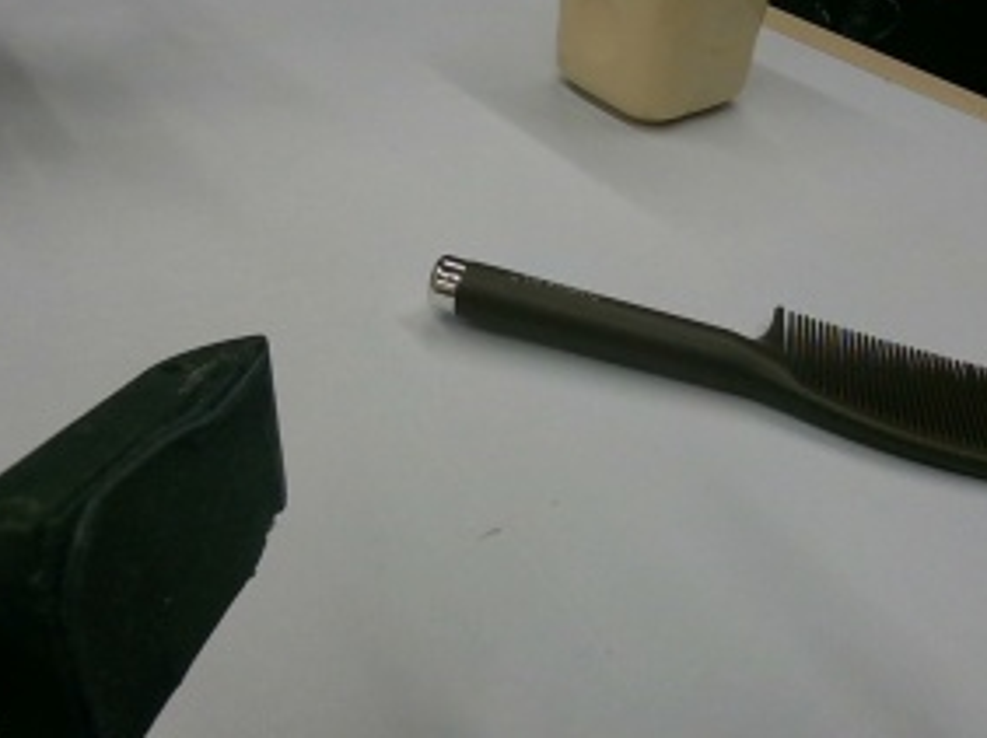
Does the handle at <572, 320> fit in 40 millimeters of space side to side? Yes or no? Answer: Yes
What depth would a depth sensor at the camera report for the comb at <936, 410>? Use a full sentence. Answer: In this image, the depth of the comb at <936, 410> is roughly 231 millimeters.
How much distance separates the camera from the handle at <572, 320>? Use a full sentence. Answer: In camera coordinates, the handle at <572, 320> has a depth of 235 millimeters.
